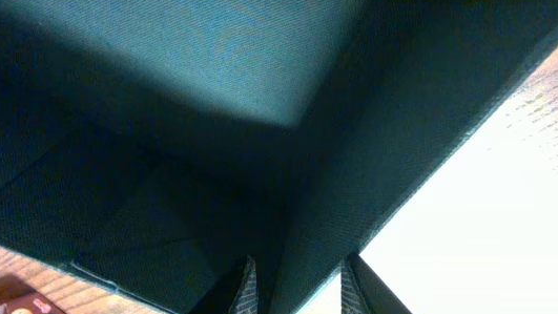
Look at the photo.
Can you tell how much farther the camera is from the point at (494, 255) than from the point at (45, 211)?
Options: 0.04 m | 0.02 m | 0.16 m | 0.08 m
0.04 m
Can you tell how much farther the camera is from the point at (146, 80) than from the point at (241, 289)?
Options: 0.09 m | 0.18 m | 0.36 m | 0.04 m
0.09 m
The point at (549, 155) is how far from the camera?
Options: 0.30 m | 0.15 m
0.15 m
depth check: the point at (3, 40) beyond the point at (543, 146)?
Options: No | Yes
Yes
